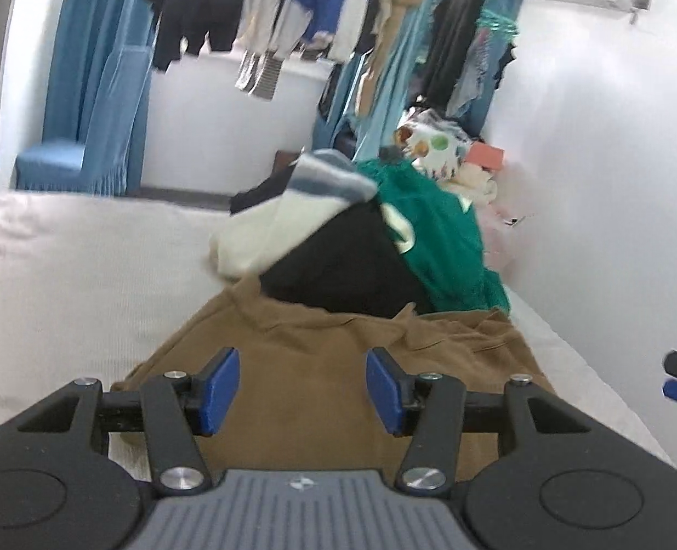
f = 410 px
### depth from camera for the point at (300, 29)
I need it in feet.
5.0 feet.

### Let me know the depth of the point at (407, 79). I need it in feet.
5.1 feet.

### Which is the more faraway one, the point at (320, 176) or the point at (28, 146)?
The point at (28, 146).

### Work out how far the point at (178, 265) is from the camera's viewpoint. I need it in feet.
2.5 feet.

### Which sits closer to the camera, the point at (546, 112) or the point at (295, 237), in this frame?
The point at (295, 237).

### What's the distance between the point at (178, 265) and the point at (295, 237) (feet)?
0.8 feet.

